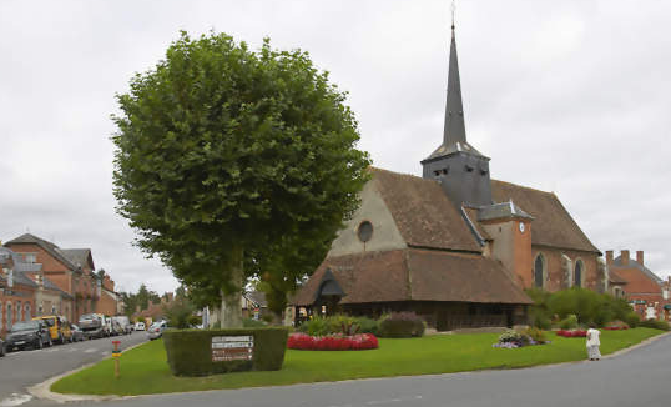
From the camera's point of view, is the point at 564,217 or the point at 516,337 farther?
the point at 564,217

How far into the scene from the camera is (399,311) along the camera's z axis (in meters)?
37.0

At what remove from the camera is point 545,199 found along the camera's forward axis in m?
60.1

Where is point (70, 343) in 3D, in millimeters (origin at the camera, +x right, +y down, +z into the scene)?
(-18016, 9545, 43978)

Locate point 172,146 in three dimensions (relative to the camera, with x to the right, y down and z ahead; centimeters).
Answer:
(-442, -154, 1763)

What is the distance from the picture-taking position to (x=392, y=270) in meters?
38.3

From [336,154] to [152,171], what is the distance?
518cm

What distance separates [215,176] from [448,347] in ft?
46.3

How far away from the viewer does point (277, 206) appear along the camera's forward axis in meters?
18.7

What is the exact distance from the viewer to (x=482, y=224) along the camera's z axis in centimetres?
4790

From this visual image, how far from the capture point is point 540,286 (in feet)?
171

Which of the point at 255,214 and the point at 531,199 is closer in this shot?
the point at 255,214

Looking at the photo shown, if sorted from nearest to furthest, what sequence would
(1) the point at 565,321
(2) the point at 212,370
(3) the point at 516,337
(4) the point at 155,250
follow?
(2) the point at 212,370 < (4) the point at 155,250 < (3) the point at 516,337 < (1) the point at 565,321

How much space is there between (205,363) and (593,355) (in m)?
15.4

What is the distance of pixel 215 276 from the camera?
2008cm

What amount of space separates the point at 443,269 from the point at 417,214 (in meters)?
4.89

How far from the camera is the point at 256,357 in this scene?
58.9ft

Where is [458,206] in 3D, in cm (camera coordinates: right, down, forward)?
(927, 24, 4843)

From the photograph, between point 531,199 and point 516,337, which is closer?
point 516,337

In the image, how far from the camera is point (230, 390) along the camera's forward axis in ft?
51.0

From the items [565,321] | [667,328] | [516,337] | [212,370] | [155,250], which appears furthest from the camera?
[667,328]

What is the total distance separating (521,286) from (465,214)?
21.6 ft

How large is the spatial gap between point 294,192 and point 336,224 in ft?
11.2
